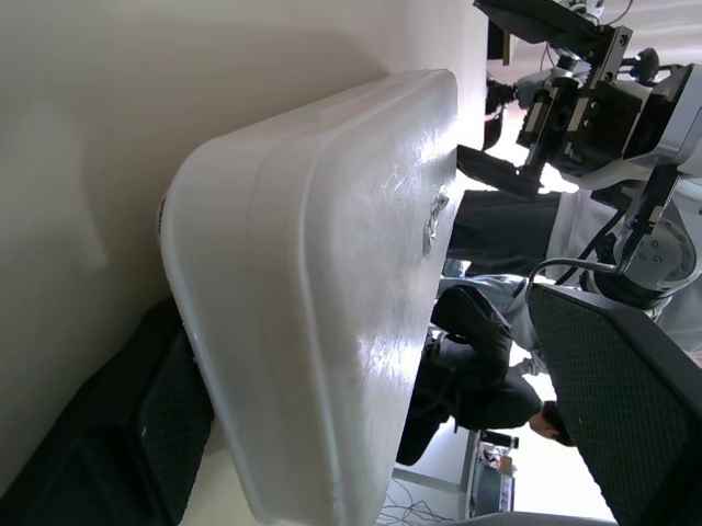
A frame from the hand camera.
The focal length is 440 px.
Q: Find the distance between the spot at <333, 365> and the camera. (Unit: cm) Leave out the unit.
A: 6.3
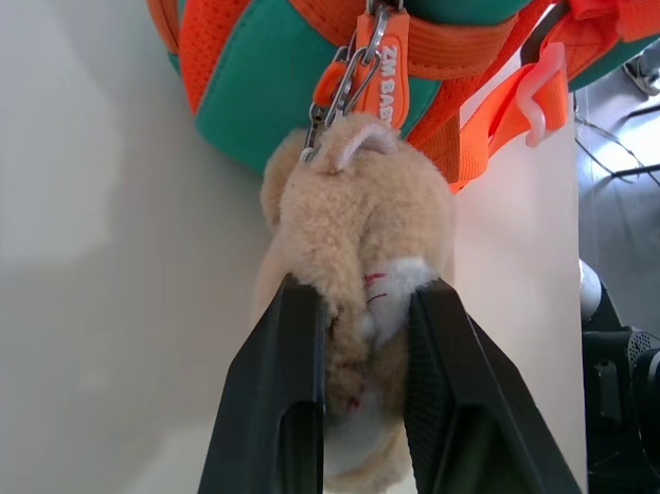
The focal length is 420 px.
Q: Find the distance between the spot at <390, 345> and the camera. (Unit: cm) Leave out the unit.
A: 7.6
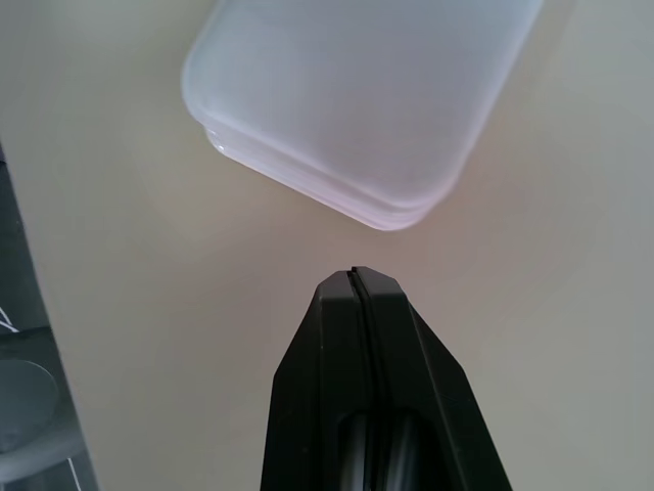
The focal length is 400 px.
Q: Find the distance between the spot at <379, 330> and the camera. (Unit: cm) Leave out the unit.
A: 6.6
